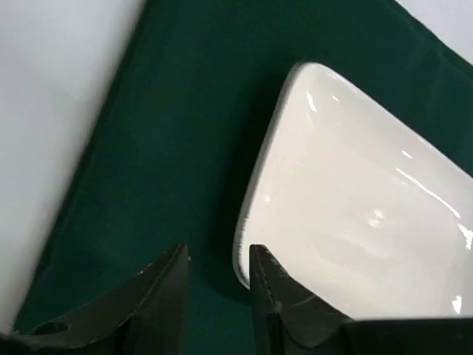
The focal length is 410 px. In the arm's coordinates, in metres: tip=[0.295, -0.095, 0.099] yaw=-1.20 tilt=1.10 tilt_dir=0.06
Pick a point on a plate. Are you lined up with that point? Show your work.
Plate: pixel (374, 221)
Where the gripper would land if lowered vertically: (148, 254)
Offset right in the picture ≈ 0.173 m
Offset up in the picture ≈ 0.024 m
Picture right, in the arm's axes = (cos(yaw), sin(yaw)) = (cos(-1.20), sin(-1.20)) = (0.362, -0.932)
Picture up, in the arm's axes = (-sin(yaw), cos(yaw)) = (0.932, 0.362)
Move = offset right × picture right + offset up × picture up = 0.173 × (0.362, -0.932) + 0.024 × (0.932, 0.362) = (0.085, -0.153) m
New position = tip + move = (0.295, -0.095) + (0.085, -0.153) = (0.380, -0.248) m
Length of the move = √(0.085² + (-0.153)²) = 0.175 m
Lined up (within 0.02 m)? 0.175 ≥ 0.02, so no
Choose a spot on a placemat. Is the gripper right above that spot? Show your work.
Placemat: pixel (231, 17)
Where the gripper would land if lowered vertically: (148, 254)
Offset right in the picture ≈ 0.050 m
Offset up in the picture ≈ 0.151 m
Picture right, in the arm's axes = (cos(yaw), sin(yaw)) = (cos(-1.20), sin(-1.20)) = (0.362, -0.932)
Picture up, in the arm's axes = (-sin(yaw), cos(yaw)) = (0.932, 0.362)
Move = offset right × picture right + offset up × picture up = 0.050 × (0.362, -0.932) + 0.151 × (0.932, 0.362) = (0.159, 0.008) m
New position = tip + move = (0.295, -0.095) + (0.159, 0.008) = (0.454, -0.087) m
Length of the move = √(0.159² + 0.008²) = 0.159 m
Lined up (within 0.02 m)? 0.159 ≥ 0.02, so no
